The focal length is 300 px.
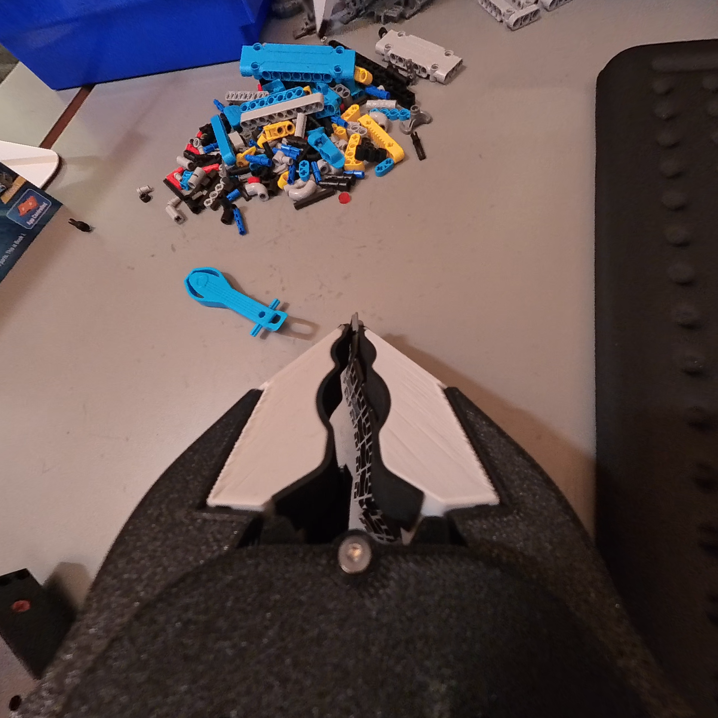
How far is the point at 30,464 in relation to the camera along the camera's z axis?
7.55 inches

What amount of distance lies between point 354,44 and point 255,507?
0.387 metres

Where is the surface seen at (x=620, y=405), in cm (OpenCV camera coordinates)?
(11.5, 2.0, 13.3)

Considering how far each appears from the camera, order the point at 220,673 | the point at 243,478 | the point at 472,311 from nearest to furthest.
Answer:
the point at 220,673, the point at 243,478, the point at 472,311

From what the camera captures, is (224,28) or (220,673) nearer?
(220,673)

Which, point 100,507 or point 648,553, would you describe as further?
point 100,507

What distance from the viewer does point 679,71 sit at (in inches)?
7.03

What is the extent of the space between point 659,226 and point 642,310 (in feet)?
0.155

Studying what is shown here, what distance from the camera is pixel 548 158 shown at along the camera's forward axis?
0.197m

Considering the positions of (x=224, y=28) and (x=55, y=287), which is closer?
(x=55, y=287)

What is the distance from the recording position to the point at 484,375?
0.159 meters

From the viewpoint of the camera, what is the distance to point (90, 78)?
33.9 centimetres

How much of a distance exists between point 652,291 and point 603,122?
127 mm

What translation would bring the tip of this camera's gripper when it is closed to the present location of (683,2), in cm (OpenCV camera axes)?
(23.7, -24.6, 6.7)

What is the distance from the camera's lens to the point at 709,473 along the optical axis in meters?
0.112

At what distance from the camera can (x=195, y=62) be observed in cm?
31.1

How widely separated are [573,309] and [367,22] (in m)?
0.335

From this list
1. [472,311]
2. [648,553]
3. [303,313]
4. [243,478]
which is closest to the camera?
[243,478]

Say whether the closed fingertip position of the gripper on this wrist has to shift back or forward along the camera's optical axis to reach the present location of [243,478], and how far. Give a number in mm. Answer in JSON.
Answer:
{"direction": "back", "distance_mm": 85}

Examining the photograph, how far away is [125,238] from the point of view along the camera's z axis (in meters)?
0.248

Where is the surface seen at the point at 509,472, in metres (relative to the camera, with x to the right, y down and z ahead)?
(0.035, 0.026, 0.070)

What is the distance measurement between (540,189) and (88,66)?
0.479 m

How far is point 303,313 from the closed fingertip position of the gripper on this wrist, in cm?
5.6

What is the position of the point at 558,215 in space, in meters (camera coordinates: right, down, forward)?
(0.121, -0.086, 0.182)

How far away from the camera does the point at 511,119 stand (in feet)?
0.701

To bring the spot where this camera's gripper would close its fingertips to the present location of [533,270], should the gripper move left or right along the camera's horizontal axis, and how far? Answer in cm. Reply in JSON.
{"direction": "right", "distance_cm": 10.1}

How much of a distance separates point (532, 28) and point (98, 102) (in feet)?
1.426
